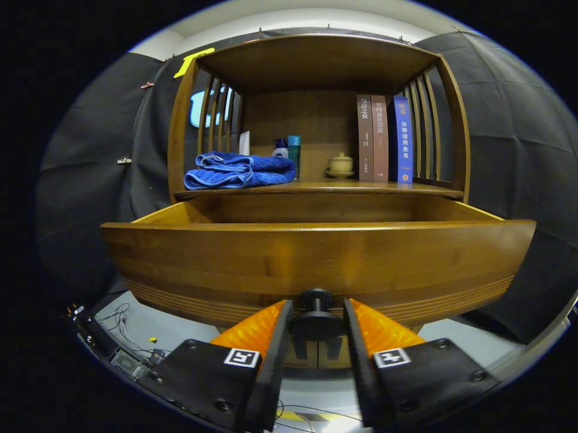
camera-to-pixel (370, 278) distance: 13.8cm
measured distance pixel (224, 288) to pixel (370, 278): 12.5cm
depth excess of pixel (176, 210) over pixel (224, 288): 14.0cm
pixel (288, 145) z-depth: 52.4cm
